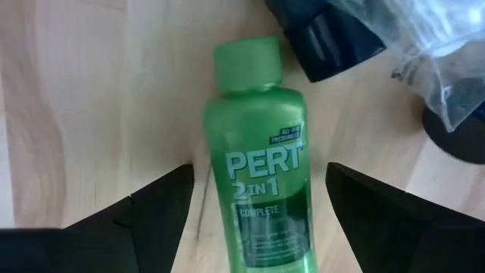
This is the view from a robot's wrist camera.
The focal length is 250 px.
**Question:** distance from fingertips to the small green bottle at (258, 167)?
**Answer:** 33 mm

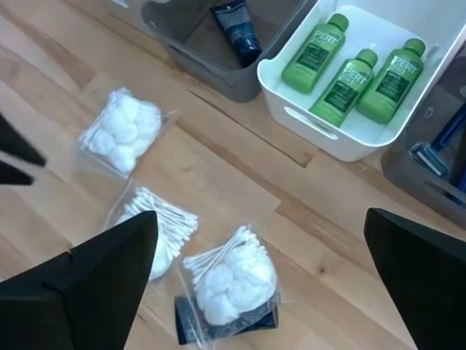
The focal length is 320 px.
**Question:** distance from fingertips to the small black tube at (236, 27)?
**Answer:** 321 mm

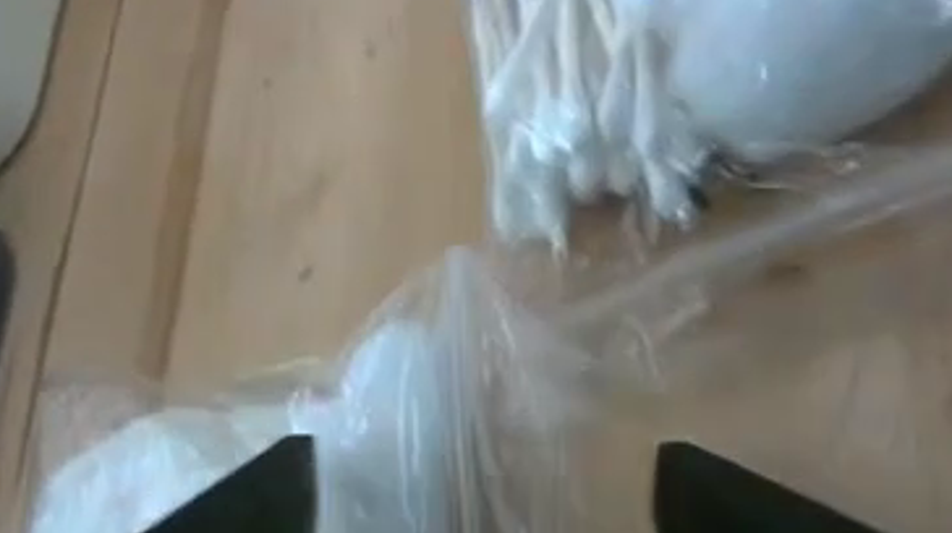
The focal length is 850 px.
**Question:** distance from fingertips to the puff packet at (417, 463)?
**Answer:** 16 mm

